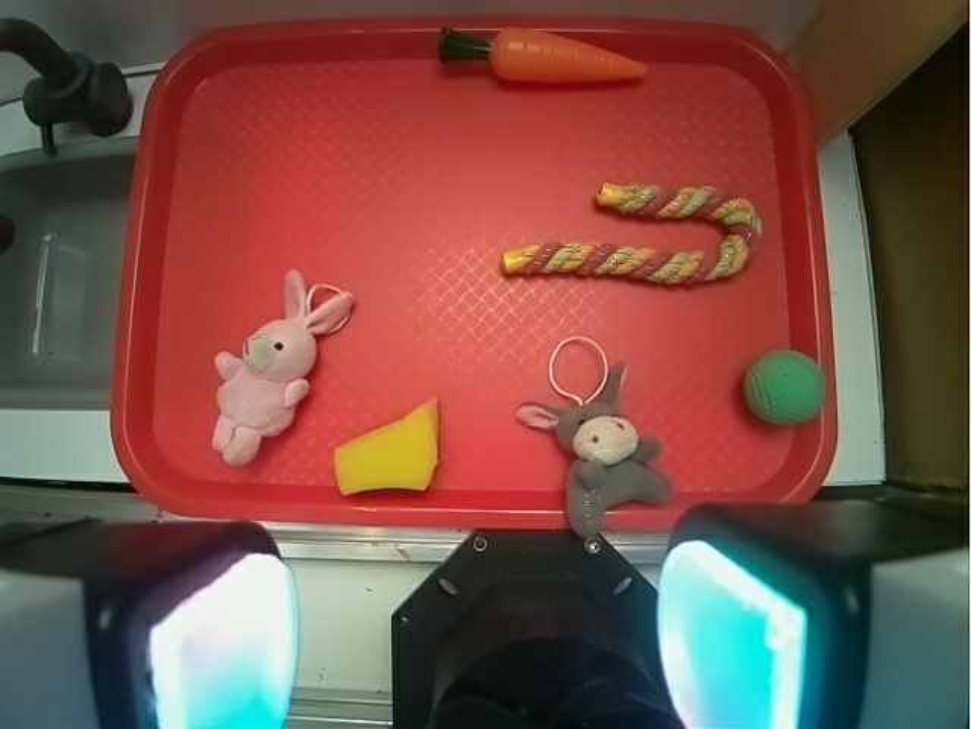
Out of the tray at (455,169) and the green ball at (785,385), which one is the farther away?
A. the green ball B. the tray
B
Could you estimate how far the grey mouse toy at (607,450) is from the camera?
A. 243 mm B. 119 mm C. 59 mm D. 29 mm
A
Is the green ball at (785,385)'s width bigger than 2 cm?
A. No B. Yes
B
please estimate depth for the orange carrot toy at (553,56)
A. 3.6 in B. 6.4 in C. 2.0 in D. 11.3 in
D
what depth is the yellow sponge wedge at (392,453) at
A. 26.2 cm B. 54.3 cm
A
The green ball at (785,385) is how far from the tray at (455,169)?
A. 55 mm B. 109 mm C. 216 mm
C
